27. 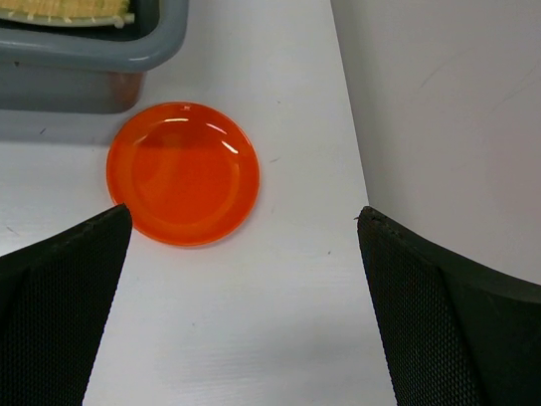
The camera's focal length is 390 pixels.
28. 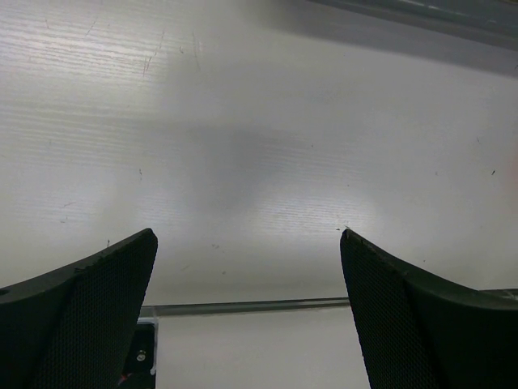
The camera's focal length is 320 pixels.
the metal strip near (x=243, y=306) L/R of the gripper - left
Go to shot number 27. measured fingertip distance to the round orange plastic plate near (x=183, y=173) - 0.26 m
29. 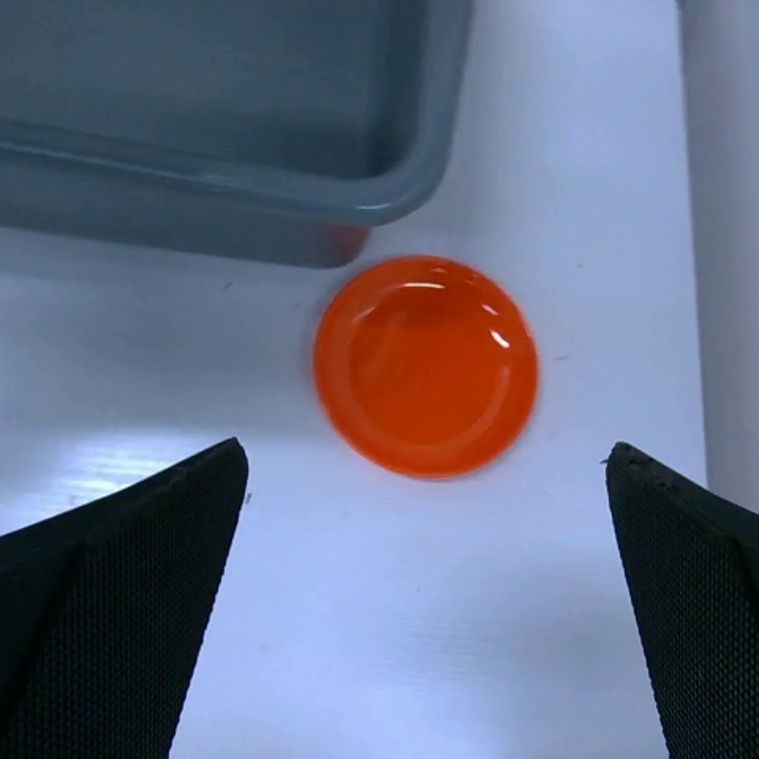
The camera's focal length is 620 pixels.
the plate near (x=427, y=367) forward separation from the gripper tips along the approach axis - 0.19 m
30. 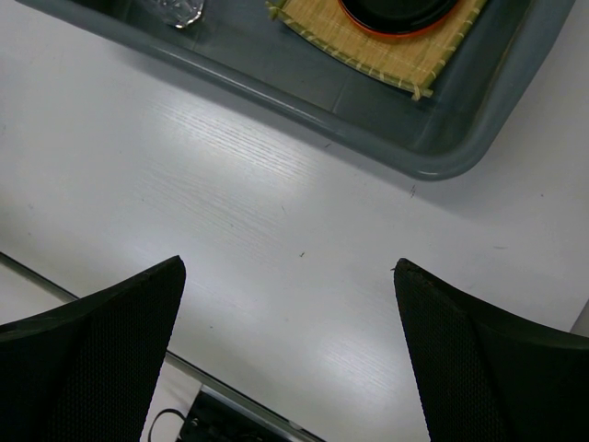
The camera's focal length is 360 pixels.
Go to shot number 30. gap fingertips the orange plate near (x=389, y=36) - 0.36 m
